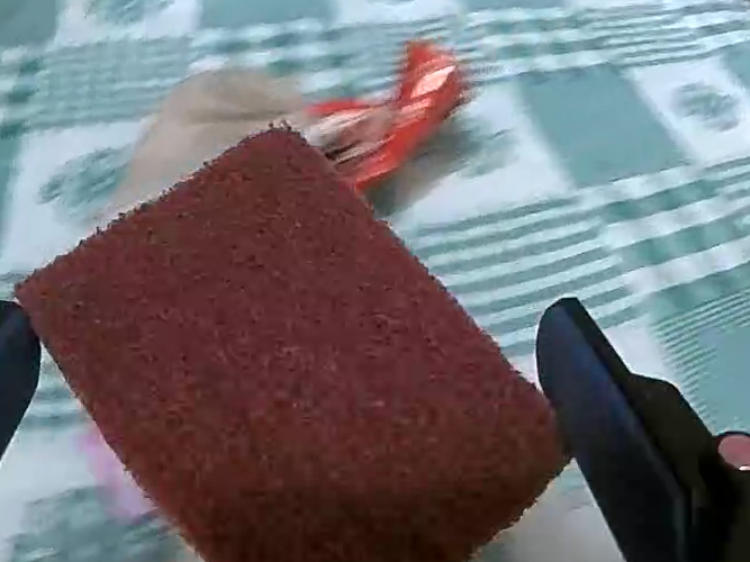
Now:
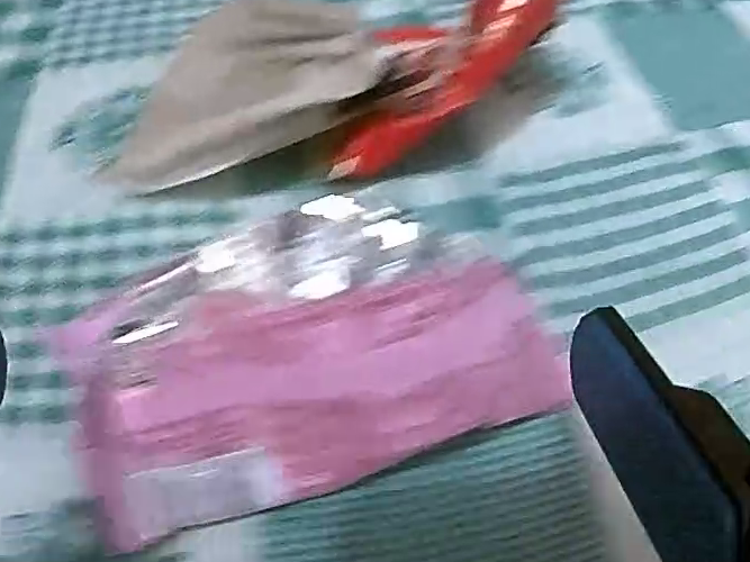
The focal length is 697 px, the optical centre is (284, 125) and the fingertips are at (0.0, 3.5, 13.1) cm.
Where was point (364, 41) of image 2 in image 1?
[306, 115]
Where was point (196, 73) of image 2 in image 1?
[166, 139]
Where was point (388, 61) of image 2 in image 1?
[325, 132]
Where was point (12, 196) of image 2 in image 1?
[10, 241]
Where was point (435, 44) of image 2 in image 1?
[365, 115]
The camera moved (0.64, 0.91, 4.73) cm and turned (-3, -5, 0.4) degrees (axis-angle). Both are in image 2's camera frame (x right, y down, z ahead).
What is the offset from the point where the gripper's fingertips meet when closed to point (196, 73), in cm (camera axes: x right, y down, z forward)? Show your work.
Same point in image 1: (166, 139)
Lens distortion: small
Without the rotation = (166, 139) rotated by (3, 5, -0.4) degrees = (228, 103)
Parallax in x = 228 - 196 = 32 px
Pixels from centre = 228 - 284 = -56 px
Depth = (focal length × move right - pixels from centre × move ahead) / parallax = (697 × 0.64 - (-56) × 4.73) / 32 = (446.08 - (-264.88)) / 32 = 710.96 / 32 = 22.2 cm
Right of the camera = (x - centre x) × depth / focal length = (196 - 284) × 22.2 / 697 = -2.8 cm
Down from the camera = (y - centre y) × depth / focal length = (73 - 125) × 22.2 / 697 = -1.7 cm
From the fingertips = (right, down, depth) - fingertips = (-2.8, -1.7, 22.2) - (0.0, 3.5, 13.1) = (-2.8, -5.2, 9.1) cm
Is that point where the fingertips would close? no
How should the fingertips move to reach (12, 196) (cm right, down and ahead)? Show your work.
Same point in image 1: (10, 241)
Lens distortion: large, but it has little effect on this depth
Without the rotation = (10, 241) rotated by (3, 5, -0.4) degrees = (80, 203)
Parallax in x = 80 - 12 = 68 px
Pixels from centre = 80 - 284 = -204 px
Depth = (focal length × move right - pixels from centre × move ahead) / parallax = (697 × 0.64 - (-204) × 4.73) / 68 = (446.08 - (-964.92)) / 68 = 1411 / 68 = 20.8 cm
Right of the camera ≈ -8.5 cm
Down from the camera ≈ 2.2 cm
From the fingertips = (right, down, depth) - fingertips = (-8.5, 2.2, 20.8) - (0.0, 3.5, 13.1) = (-8.5, -1.3, 7.7) cm
Is that point where the fingertips would close? no
